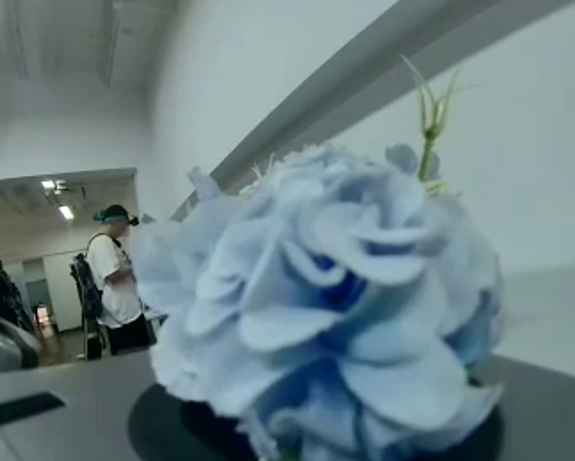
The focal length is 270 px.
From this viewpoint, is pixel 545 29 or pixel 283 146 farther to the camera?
pixel 283 146

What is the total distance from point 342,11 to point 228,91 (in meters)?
0.724

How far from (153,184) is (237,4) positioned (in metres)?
2.105

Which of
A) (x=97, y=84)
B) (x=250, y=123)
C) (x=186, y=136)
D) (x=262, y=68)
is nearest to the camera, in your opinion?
(x=262, y=68)

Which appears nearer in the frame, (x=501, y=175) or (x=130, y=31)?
(x=501, y=175)

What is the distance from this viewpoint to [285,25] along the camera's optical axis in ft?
2.564

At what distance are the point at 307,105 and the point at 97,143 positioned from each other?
250.5 cm

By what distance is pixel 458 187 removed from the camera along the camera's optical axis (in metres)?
0.598

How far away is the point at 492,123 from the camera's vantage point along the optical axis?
1.613 ft

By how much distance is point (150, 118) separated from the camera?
8.599ft

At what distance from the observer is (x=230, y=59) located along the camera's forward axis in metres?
1.116

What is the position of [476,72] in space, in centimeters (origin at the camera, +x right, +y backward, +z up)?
(45.4, -48.4, 38.1)

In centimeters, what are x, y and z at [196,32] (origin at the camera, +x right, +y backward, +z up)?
(-60.8, -139.9, 120.6)

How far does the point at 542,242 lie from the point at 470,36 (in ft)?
1.772

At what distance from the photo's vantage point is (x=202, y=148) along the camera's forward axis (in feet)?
5.028

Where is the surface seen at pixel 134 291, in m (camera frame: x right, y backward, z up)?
(-1.127, -1.895, -0.459)

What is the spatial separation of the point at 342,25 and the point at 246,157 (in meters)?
0.854

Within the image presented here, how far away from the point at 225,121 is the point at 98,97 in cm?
226.9

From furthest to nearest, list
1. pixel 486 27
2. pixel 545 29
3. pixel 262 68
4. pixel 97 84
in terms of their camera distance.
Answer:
pixel 97 84 > pixel 262 68 > pixel 486 27 > pixel 545 29

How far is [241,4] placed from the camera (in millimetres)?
971

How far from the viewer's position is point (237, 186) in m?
1.579

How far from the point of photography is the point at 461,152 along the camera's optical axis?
0.569m

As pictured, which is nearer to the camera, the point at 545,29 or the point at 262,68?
the point at 545,29
